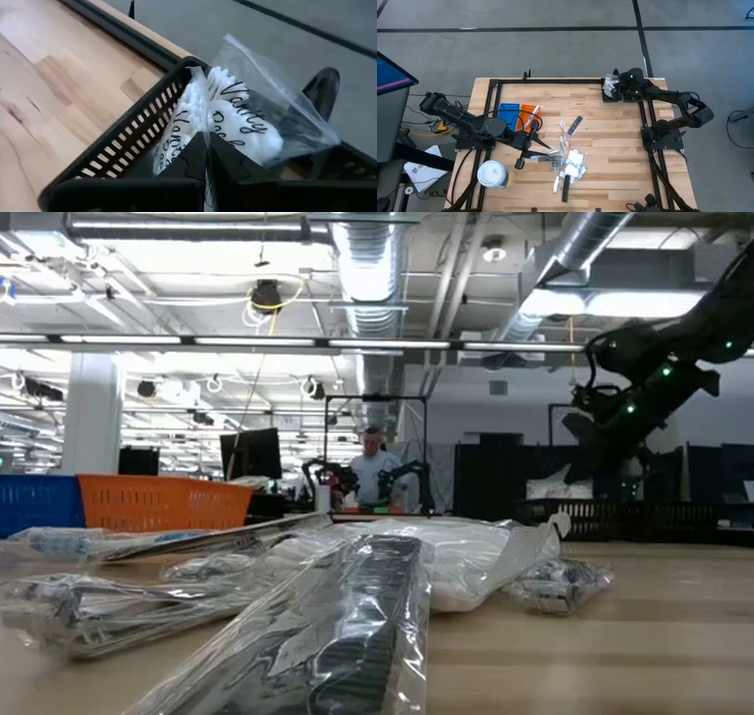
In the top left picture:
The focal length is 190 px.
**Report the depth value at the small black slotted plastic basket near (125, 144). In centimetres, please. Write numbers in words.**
Sixteen centimetres

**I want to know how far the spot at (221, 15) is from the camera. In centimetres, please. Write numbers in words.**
One hundred fifty-seven centimetres

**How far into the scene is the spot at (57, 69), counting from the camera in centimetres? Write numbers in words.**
Twenty-five centimetres

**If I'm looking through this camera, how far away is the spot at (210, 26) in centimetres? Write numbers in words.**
One hundred fifty-one centimetres

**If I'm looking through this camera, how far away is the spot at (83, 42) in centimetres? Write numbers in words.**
Twenty-eight centimetres

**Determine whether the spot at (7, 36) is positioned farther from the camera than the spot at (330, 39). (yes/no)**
No

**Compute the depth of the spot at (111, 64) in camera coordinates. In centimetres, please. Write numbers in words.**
Twenty-five centimetres

